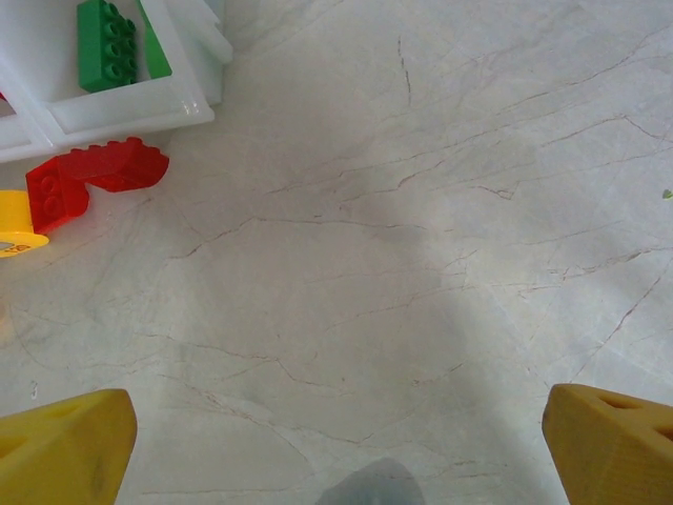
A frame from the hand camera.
Is advancing the gripper 0.08m too little to take its fingertips up to the red lego @ [127, 165]? Write 1 for yes and 0 for no. 1
Express, in the camera's frame, the shift needed to bring the red lego @ [127, 165] to the location of the green lego @ [106, 44]: left/right, up/down, forward/back. 0.024m left, 0.085m up, 0.019m forward
